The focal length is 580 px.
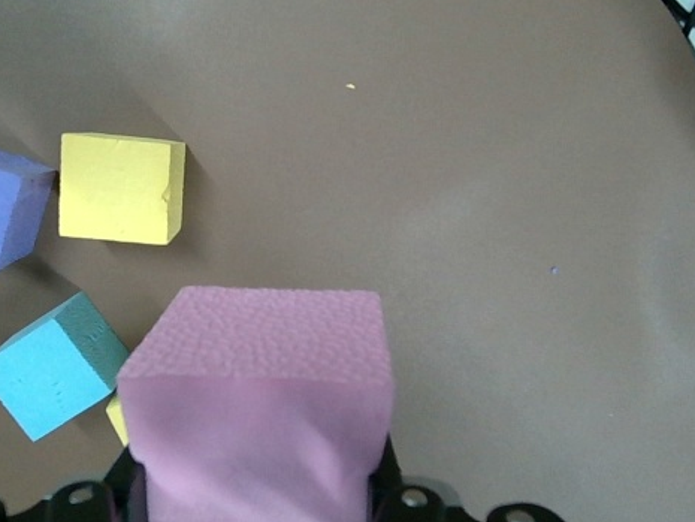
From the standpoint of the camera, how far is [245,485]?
12.5 centimetres

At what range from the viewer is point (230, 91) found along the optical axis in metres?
0.373

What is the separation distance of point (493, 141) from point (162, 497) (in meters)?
0.339

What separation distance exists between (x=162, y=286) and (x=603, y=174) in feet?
1.047

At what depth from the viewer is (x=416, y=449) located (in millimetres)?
451

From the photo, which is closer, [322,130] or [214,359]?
[214,359]

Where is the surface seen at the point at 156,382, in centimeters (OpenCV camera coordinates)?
(-4.0, 2.5, 11.8)

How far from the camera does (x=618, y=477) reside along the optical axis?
1.574 feet

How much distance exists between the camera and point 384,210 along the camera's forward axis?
0.405 m

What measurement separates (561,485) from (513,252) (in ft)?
0.646

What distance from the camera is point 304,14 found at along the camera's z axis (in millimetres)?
368

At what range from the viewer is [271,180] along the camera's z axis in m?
0.390

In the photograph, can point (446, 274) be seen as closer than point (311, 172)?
No

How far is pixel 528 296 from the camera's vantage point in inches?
17.09

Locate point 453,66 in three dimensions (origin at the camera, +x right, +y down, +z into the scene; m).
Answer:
(0.070, -0.130, 0.389)

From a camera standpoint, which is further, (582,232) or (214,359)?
(582,232)

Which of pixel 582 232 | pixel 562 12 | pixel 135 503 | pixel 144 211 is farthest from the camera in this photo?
pixel 582 232

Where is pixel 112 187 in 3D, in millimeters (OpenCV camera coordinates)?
(-133, -42, 318)

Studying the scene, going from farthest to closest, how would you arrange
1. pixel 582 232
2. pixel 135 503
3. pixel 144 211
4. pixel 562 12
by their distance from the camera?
pixel 582 232, pixel 562 12, pixel 144 211, pixel 135 503

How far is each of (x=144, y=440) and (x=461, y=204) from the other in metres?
0.324

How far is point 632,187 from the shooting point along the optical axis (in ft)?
1.395

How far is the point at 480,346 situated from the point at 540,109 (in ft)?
0.567

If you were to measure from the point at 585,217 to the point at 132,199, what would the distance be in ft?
1.016
